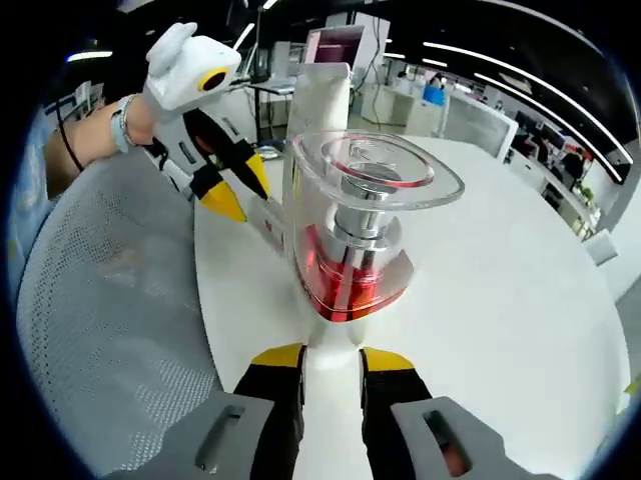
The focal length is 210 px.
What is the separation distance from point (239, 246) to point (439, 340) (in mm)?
241

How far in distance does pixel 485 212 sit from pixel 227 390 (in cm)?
50.4

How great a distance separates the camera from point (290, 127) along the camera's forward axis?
3.75 inches

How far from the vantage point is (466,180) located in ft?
1.46

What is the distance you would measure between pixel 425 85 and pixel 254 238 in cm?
326.6

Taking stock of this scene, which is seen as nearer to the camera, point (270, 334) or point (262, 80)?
point (270, 334)

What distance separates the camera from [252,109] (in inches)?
52.13

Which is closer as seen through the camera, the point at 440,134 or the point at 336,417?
the point at 336,417

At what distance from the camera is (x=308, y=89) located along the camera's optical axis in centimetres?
7.0

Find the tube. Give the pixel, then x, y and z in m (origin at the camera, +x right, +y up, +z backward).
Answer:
(321, 100), at (-0.005, 0.054, -0.063)

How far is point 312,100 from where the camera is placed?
0.07 meters

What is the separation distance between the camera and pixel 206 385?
0.13 metres

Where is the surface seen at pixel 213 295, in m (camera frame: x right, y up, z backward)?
(-0.121, -0.046, -0.186)

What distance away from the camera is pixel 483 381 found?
14.8cm

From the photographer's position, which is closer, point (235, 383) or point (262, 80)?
point (235, 383)

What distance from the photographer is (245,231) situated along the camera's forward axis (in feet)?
0.81

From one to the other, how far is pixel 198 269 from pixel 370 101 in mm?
3798

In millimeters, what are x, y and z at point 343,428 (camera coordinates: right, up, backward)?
(7, -142, -123)
